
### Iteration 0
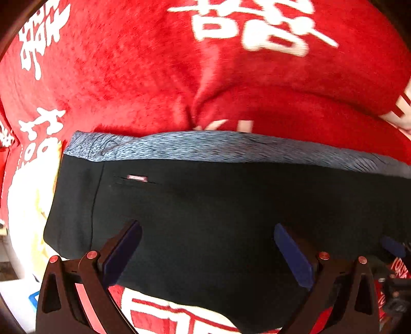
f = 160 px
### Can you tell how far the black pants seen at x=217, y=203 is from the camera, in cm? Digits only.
15.7

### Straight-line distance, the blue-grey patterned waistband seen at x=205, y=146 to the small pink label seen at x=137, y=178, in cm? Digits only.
8.9


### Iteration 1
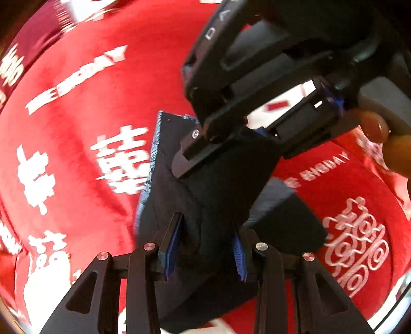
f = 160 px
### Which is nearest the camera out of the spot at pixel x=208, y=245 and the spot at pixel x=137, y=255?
spot at pixel x=137, y=255


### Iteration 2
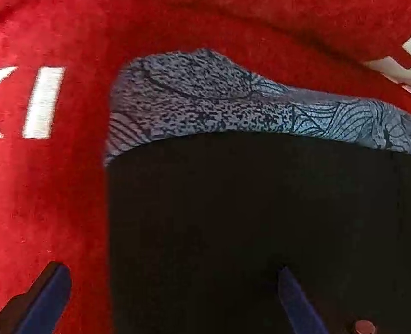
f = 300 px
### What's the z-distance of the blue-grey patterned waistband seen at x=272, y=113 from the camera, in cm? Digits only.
11.4


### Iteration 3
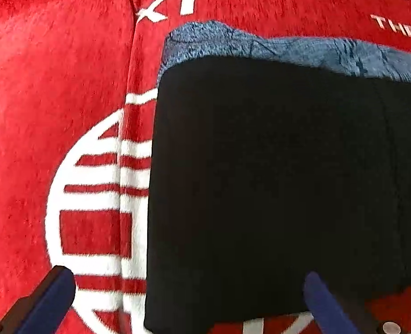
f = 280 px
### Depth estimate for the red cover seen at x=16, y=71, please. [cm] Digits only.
26.8

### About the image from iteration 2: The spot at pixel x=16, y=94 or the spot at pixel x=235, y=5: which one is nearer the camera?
spot at pixel x=16, y=94

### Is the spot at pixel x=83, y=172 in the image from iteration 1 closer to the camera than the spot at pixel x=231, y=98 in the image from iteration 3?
Nope

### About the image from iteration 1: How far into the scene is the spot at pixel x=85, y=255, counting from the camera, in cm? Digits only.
36.1

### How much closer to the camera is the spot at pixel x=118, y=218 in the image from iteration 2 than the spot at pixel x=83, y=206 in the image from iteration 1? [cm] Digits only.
22.3

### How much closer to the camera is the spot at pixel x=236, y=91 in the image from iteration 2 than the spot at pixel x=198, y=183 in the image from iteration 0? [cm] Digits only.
5.5

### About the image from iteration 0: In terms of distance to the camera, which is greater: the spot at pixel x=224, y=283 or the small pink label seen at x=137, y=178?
small pink label seen at x=137, y=178

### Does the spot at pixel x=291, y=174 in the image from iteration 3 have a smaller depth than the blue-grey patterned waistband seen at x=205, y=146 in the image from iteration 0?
Yep

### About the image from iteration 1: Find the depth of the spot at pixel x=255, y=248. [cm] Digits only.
8.1

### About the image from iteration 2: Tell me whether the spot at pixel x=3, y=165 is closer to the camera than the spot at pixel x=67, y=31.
Yep

